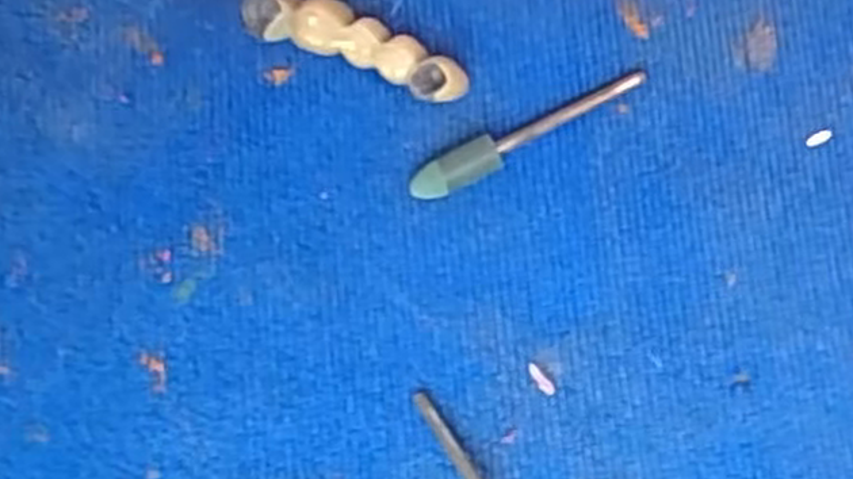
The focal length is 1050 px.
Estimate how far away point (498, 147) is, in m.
0.164
